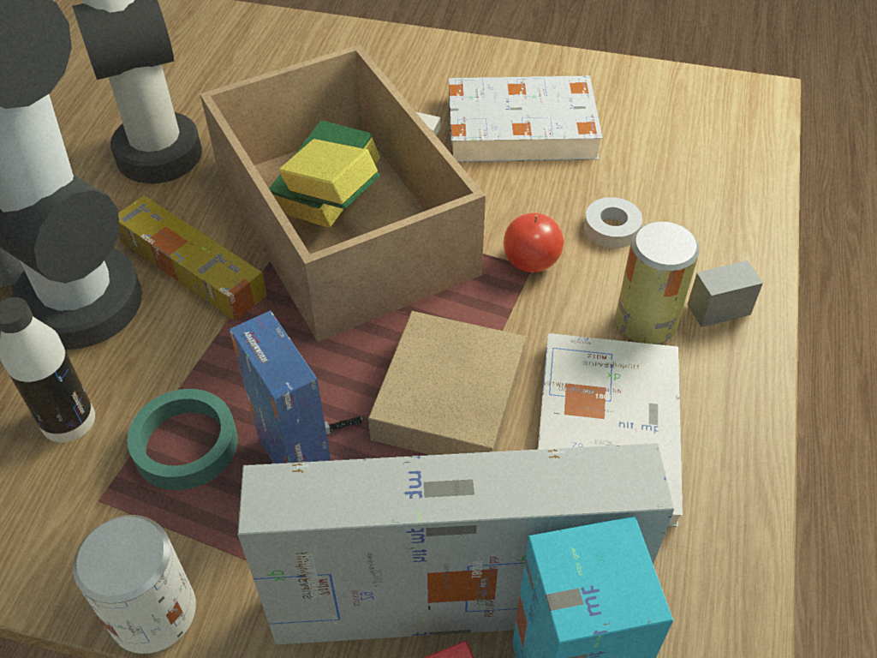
Question: Is it the case that point (265, 139) is closer to the camera than the bottle at (43, 373)?
1) No
2) Yes
Answer: 1

Question: Work out how far the bottle at (43, 373) is from the box at (191, 258).
1) 22 millimetres
2) 48 millimetres
3) 105 millimetres
4) 231 millimetres
Answer: 4

Question: What's the camera's distance to the box at (191, 258)?
1) 1040 millimetres
2) 2223 millimetres
Answer: 1

Question: Roughly how much farther back than point (486, 502) is point (211, 175)?
1) 3608 millimetres
2) 1882 millimetres
3) 512 millimetres
4) 982 millimetres
Answer: 3

